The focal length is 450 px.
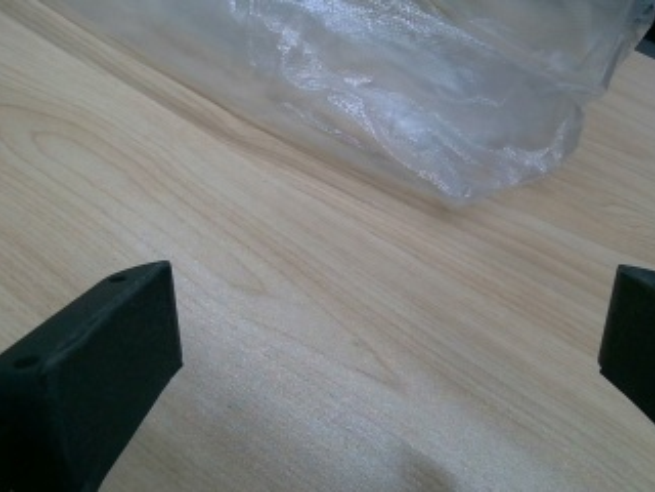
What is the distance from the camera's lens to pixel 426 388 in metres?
0.127

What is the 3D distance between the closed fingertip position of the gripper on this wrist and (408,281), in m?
0.043

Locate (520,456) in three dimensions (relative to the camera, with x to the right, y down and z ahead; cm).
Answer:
(5.4, 5.8, 12.0)

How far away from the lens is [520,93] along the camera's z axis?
0.586 feet

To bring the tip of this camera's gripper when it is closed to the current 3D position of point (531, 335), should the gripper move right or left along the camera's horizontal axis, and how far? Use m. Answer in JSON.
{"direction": "right", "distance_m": 0.056}

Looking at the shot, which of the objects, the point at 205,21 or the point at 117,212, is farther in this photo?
the point at 205,21

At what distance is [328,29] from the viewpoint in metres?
0.174

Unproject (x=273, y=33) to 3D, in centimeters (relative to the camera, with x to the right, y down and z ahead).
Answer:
(-2.2, -8.5, 18.0)

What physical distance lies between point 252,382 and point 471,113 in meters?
0.135

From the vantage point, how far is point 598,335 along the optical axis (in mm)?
155

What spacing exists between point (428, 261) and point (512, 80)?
83 mm

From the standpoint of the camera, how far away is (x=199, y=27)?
0.192m

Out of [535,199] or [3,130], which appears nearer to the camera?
[3,130]

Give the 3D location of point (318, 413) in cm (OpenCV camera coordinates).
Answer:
(-0.2, 4.4, 11.6)

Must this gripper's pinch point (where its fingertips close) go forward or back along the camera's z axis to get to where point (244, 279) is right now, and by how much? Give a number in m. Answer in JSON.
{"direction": "forward", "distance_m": 0.027}

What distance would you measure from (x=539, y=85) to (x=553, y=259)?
7.1 centimetres

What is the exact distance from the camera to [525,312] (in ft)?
0.509

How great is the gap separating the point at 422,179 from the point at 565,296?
71mm

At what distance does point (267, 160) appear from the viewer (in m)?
0.179

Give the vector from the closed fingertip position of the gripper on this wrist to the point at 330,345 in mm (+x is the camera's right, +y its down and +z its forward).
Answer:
(-13, 21, 18)

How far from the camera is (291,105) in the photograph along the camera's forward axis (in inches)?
7.19

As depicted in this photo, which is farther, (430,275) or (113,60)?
(113,60)

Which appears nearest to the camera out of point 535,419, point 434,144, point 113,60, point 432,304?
point 535,419

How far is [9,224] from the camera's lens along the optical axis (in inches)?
5.30

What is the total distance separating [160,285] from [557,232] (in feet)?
0.558

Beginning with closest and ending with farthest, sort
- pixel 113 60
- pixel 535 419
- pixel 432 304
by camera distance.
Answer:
pixel 535 419, pixel 432 304, pixel 113 60
